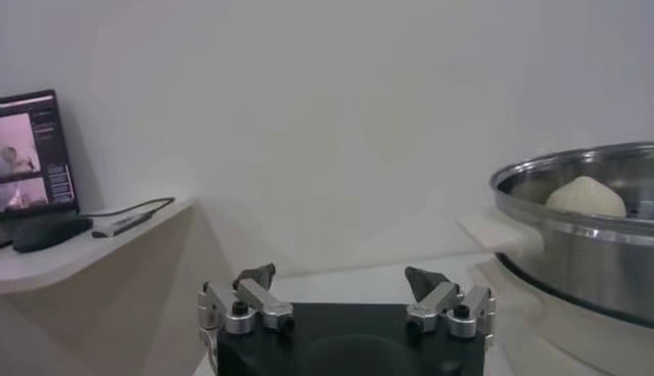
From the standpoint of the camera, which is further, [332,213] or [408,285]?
[332,213]

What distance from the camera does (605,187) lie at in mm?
375

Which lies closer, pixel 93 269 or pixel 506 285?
pixel 506 285

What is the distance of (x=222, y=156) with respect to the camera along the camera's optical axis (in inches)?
26.47

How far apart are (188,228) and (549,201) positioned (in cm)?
64.5

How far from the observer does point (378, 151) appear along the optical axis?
64.9 centimetres

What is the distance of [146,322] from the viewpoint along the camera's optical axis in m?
0.774

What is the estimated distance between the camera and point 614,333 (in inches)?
9.20

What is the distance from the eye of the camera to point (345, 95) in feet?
2.075

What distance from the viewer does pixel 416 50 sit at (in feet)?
1.999

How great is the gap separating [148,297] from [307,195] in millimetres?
442

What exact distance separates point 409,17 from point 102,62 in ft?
1.946

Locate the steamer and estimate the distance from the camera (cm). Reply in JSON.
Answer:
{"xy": [582, 240], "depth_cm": 23.6}

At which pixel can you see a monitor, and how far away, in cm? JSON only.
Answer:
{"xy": [36, 153], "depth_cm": 66.9}

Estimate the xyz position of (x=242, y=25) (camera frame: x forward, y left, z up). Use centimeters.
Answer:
(62.1, 16.0, 30.5)

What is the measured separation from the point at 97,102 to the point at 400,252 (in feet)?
2.234

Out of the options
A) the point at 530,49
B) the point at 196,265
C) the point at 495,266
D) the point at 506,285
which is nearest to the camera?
the point at 506,285

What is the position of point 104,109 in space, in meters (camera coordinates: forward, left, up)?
(0.671, 0.451, 0.160)

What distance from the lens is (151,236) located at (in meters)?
0.721
